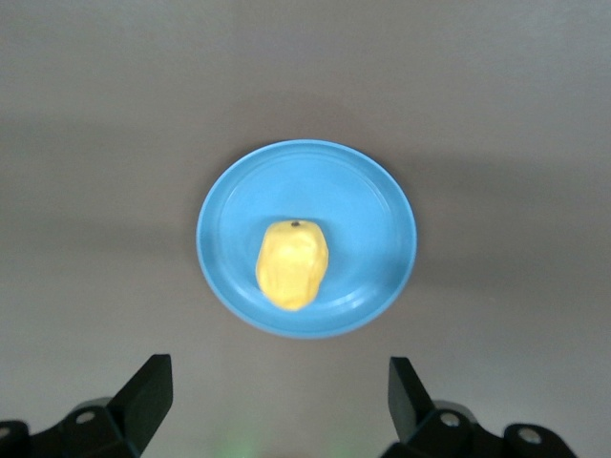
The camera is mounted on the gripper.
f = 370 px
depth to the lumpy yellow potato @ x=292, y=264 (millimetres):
306
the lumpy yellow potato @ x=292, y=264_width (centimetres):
5.9
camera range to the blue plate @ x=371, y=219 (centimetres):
33.9
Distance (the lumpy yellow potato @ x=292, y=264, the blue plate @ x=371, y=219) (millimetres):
87
